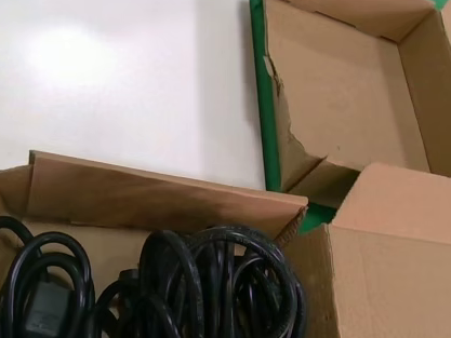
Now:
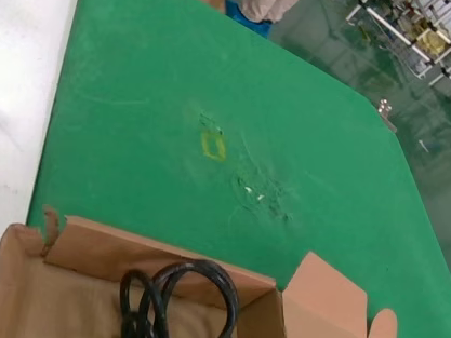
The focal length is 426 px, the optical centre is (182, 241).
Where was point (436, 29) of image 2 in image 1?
out of view
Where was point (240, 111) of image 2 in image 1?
out of view
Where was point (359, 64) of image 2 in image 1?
out of view
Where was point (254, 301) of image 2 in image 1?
[415, 28]
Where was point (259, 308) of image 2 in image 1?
[420, 30]
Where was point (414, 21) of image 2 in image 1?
out of view
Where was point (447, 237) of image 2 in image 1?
out of view
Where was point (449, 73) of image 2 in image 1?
out of view
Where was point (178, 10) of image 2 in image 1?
out of view
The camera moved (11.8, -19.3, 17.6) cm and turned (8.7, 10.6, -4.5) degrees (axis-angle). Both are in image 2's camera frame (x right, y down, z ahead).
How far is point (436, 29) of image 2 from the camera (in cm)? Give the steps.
Same point in image 1: out of view, so can't triangulate
Depth: about 378.2 cm
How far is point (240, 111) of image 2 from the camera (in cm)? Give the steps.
Same point in image 1: out of view, so can't triangulate
Depth: about 53.8 cm
